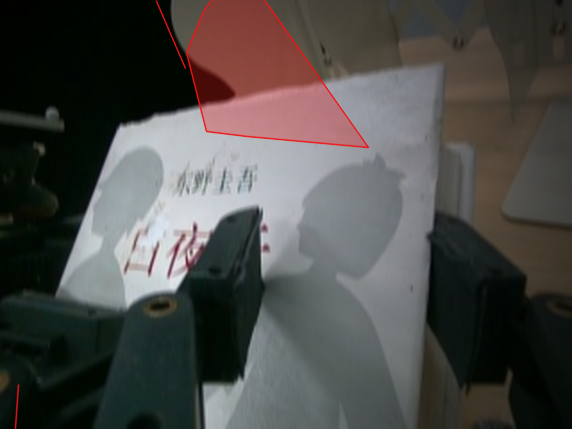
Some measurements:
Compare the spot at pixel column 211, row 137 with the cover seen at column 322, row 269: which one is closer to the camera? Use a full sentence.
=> In this photo, of the spot at pixel column 211, row 137 and the cover seen at column 322, row 269, the one closer to the camera is the cover seen at column 322, row 269.
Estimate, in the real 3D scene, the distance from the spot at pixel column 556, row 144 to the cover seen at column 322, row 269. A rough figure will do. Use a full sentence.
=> The straight-line distance between the spot at pixel column 556, row 144 and the cover seen at column 322, row 269 is 217 mm.
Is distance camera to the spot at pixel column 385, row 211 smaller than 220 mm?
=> yep
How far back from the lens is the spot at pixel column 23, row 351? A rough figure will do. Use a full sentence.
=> By my estimate, the spot at pixel column 23, row 351 is 98 mm from the camera.
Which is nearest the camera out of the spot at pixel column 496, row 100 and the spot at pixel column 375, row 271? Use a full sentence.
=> Depth-wise, of the spot at pixel column 496, row 100 and the spot at pixel column 375, row 271, the nearer is the spot at pixel column 375, row 271.
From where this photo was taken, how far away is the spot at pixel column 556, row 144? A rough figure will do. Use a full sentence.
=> The camera sees the spot at pixel column 556, row 144 at a depth of 233 mm.
